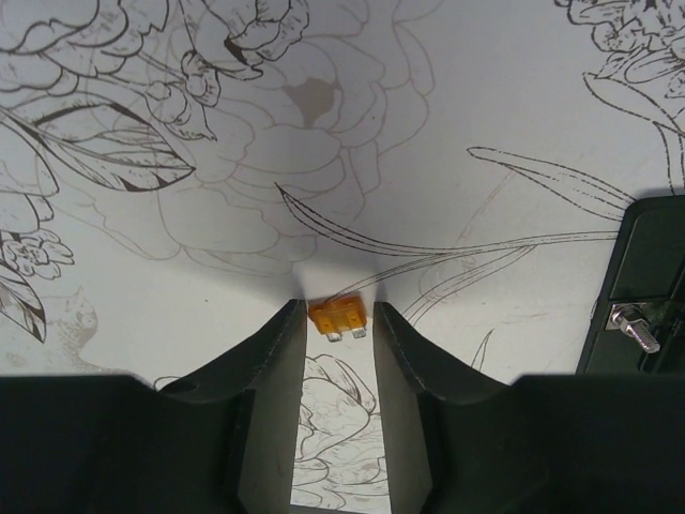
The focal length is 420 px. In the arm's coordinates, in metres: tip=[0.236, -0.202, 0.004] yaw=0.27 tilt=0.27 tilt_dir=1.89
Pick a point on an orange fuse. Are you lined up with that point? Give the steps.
Orange fuse: pixel (344, 315)
Spot straight below the gripper: (325, 308)
Offset right in the image ≈ 0.006 m
Offset up in the image ≈ -0.003 m
Image right, in the arm's axes = (cos(yaw), sin(yaw)) = (cos(0.27), sin(0.27)) = (0.964, 0.267)
Image up, in the arm's axes = (-sin(yaw), cos(yaw)) = (-0.267, 0.964)
Move = offset right × image right + offset up × image up = 0.006 × (0.964, 0.267) + (-0.003) × (-0.267, 0.964) = (0.007, -0.001) m
Goal = tip + move = (0.236, -0.202) + (0.007, -0.001) = (0.243, -0.203) m
Length of the move = √(0.007² + (-0.001)²) = 0.007 m
Lined up (within 0.02 m)? 0.007 < 0.02, so yes
